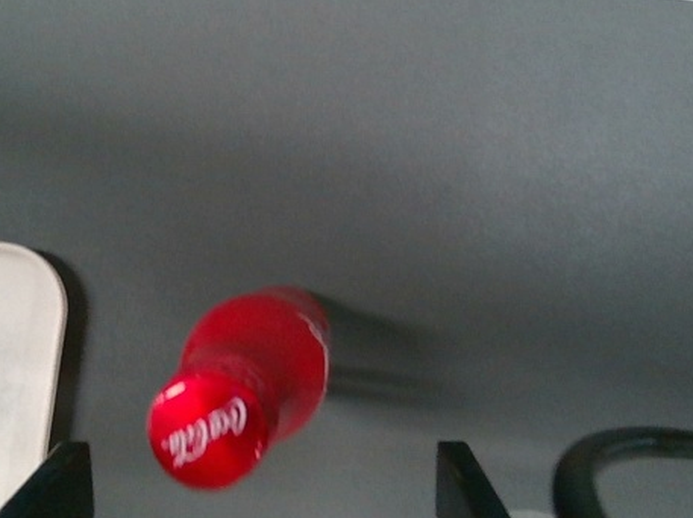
- What would it take, sideways and vertically, for the arm to point at the bottle (m)? Digits only. Positive means right and up.
= (-0.001, 0.025)
